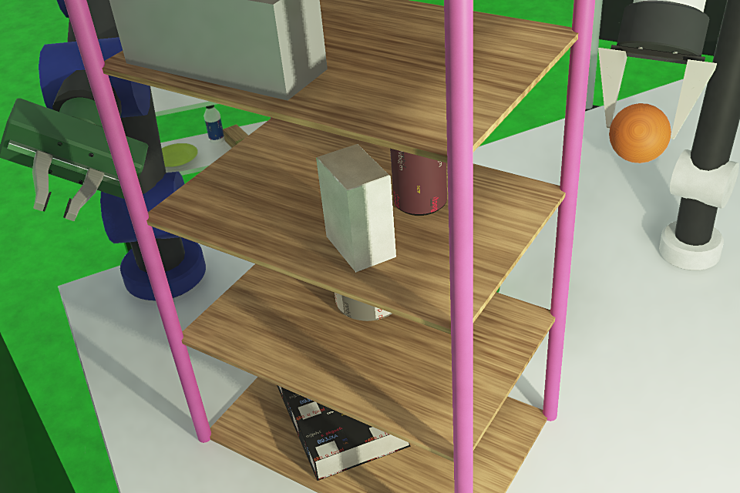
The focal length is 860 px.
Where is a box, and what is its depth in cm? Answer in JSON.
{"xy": [357, 206], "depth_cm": 73.5}
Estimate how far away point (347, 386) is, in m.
0.896
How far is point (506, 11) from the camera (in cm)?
388.6
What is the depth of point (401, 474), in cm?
100.8
